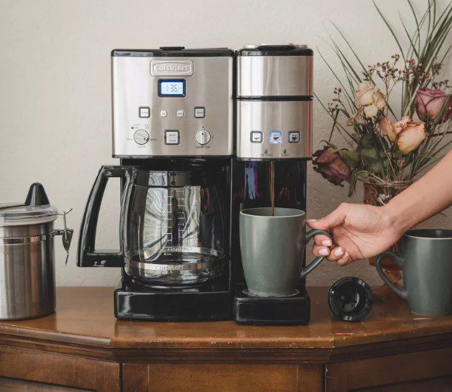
please estimate depth for the black reservoir lid at pixel (174, 52)
[feet] Digits only. 4.0
Could you check if the flower vase at pixel (387, 262) is closer to the camera than 2.5 feet? No.
Let me know the depth of the drip tray. [feet] Digits only. 4.0
What distance is the glass carafe from the camera at? [feet] Digits only. 4.2
Between the glass carafe at pixel (171, 226) and the black reservoir lid at pixel (174, 52), what's the distance? [feet] Digits only. 0.8
Find the depth of the gray mug at pixel (274, 250). [feet] Digits only. 4.0
Assess if the coffee maker at pixel (269, 152) is at a larger distance from the camera than the point at (344, 18). No.
